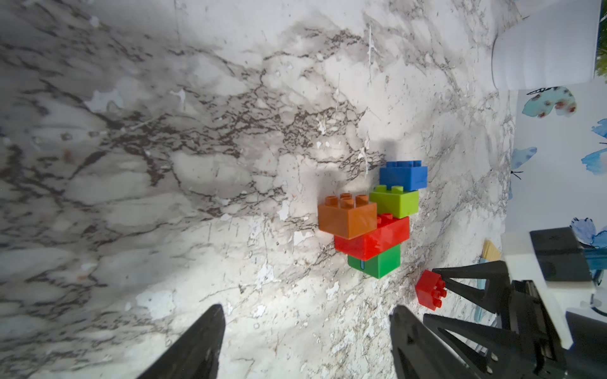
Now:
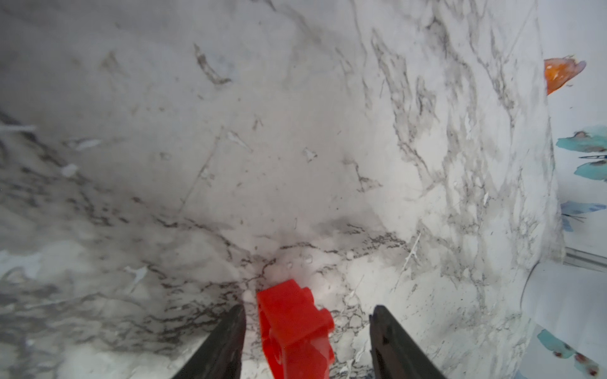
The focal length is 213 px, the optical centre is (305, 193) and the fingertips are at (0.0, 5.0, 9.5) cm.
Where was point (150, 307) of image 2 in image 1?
[202, 120]
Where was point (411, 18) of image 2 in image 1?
out of view
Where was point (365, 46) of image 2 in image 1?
out of view
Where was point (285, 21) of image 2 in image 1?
out of view
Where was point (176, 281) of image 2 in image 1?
[207, 97]
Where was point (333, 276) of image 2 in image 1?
[315, 78]
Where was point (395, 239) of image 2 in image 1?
[351, 36]
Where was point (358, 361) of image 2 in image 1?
[369, 148]
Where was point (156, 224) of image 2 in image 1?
[170, 54]
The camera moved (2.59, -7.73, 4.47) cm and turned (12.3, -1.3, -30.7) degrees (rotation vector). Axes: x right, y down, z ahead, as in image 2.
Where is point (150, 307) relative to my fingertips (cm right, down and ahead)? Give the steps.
Same point in image 1: (202, 120)
Lens distortion: small
Corrected for the turn = (202, 120) rotated by (-12.3, 1.3, 30.7) degrees = (251, 130)
Disparity in y = 130 − 307 = -177 px
Pixels from centre = 130 − 193 = -63 px
Depth = (focal length × move down − pixels from centre × move ahead) ÷ disparity = (213 × (-7.73) − (-63) × 4.47) ÷ (-177) = (-1646.49 − (-281.61)) ÷ (-177) = -1364.88 ÷ (-177) = 7.7 cm
Right of the camera ≈ -5.7 cm
Down from the camera ≈ 3.9 cm
From the fingertips = (right, down, depth) − fingertips = (-5.7, 3.9, 7.7) − (0.0, 5.0, 9.5) = (-5.7, -1.1, -1.8) cm
Between the fingers? no
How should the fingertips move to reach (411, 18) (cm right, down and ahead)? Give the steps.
Same point in image 1: out of view, so can't triangulate
Depth ≈ 12.1 cm
Right of the camera ≈ 6.0 cm
Down from the camera ≈ -9.3 cm
From the fingertips = (right, down, depth) − fingertips = (6.0, -9.3, 12.1) − (0.0, 5.0, 9.5) = (6.0, -14.3, 2.6) cm
Between the fingers? no
